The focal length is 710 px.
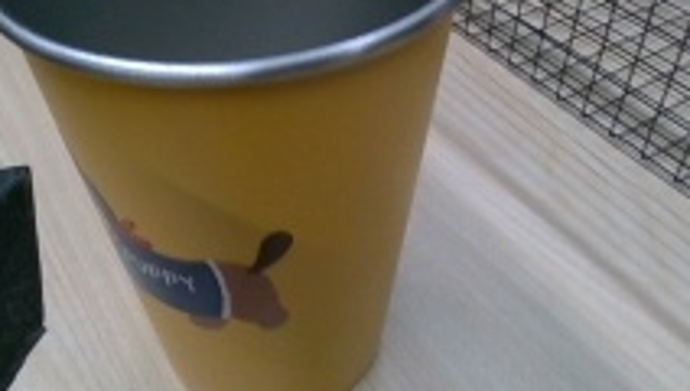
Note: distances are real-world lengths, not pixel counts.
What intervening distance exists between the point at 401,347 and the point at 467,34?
15.9 centimetres

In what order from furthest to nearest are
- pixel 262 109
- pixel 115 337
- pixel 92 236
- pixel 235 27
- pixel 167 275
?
pixel 92 236
pixel 115 337
pixel 235 27
pixel 167 275
pixel 262 109

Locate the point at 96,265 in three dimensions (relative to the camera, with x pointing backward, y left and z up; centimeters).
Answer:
(-21.1, 7.5, -2.1)

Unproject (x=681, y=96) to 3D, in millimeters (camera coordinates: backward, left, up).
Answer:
(-270, -127, 38)

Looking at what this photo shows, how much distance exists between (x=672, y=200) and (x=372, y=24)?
12.9cm

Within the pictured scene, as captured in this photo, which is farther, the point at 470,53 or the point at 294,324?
the point at 470,53

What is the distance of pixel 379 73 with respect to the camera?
0.102 m

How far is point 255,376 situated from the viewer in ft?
0.520

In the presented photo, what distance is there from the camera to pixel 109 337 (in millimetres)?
193

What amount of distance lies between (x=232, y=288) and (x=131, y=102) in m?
0.047

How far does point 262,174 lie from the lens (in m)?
0.108

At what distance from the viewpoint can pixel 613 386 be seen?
18.5 cm

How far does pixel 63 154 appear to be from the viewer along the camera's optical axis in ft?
0.808

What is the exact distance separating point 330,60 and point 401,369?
4.55 inches

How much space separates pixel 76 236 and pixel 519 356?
13.5 cm

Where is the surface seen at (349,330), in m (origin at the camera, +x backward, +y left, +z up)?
(-0.159, -0.001, -0.029)

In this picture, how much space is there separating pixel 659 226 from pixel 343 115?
0.510ft

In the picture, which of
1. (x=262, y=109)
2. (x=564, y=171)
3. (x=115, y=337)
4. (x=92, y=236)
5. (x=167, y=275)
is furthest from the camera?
(x=564, y=171)

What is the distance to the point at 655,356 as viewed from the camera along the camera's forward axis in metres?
0.191

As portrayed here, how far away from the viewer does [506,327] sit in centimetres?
19.7

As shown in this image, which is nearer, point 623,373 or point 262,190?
point 262,190

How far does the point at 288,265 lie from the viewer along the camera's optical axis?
12.9cm

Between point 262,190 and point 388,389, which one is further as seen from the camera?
point 388,389
